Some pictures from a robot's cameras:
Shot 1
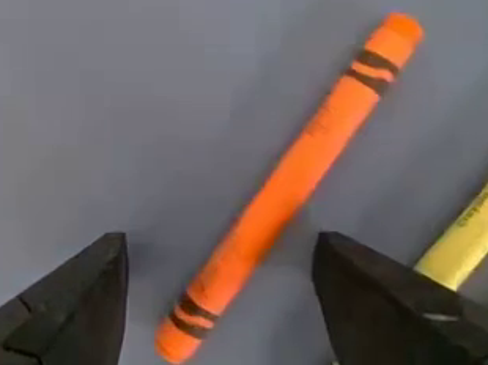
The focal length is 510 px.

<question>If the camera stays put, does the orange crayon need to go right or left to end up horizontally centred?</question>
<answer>left</answer>
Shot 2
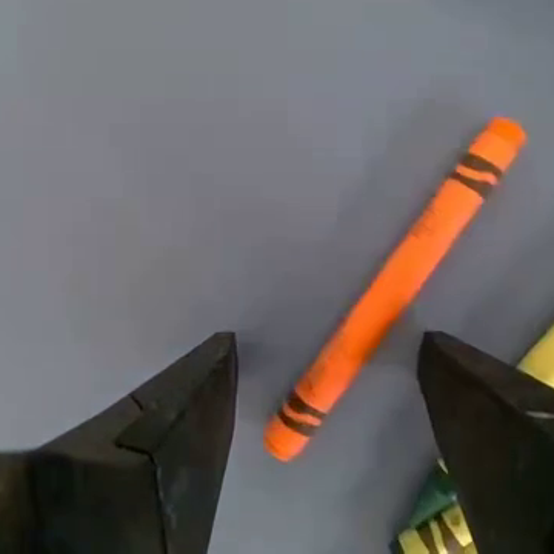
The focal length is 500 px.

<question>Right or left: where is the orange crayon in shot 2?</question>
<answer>right</answer>
